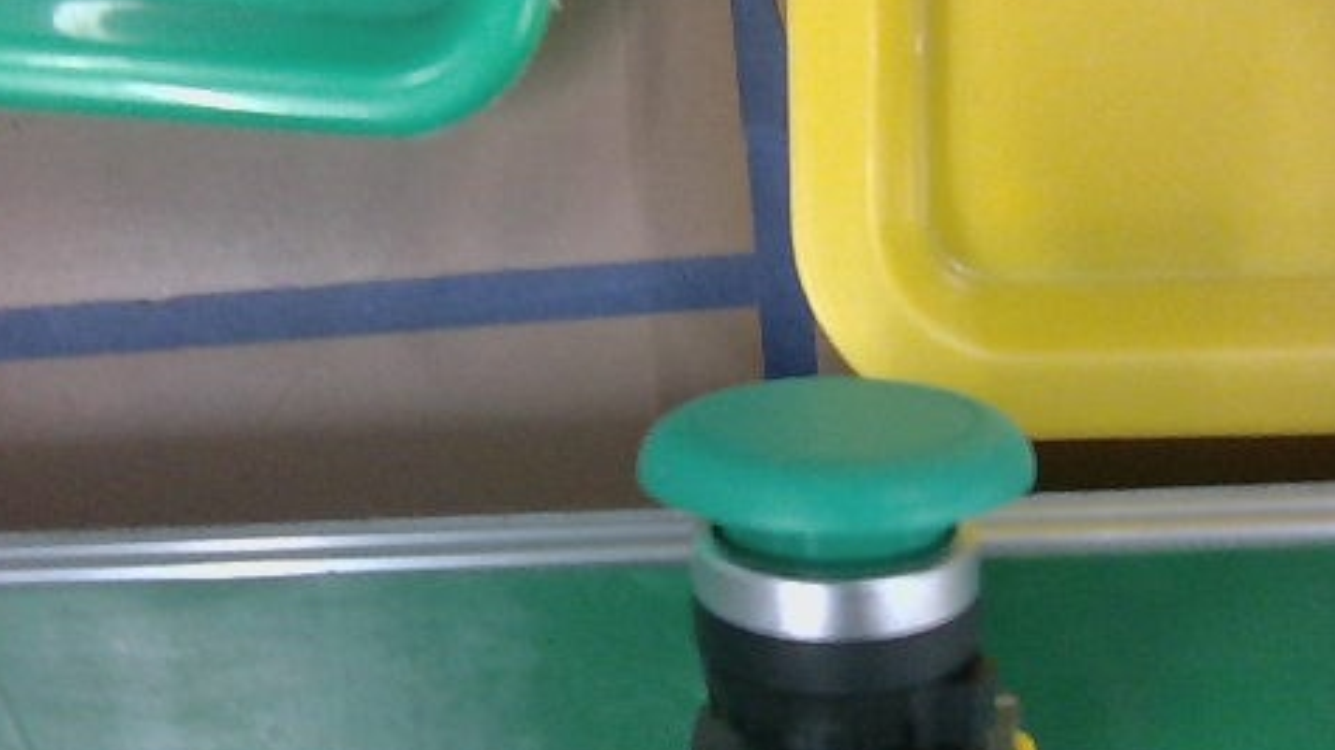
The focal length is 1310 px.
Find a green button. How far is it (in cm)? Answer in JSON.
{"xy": [819, 473], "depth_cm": 12.5}
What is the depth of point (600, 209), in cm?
24.1
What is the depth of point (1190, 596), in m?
0.18
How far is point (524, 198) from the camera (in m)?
0.24
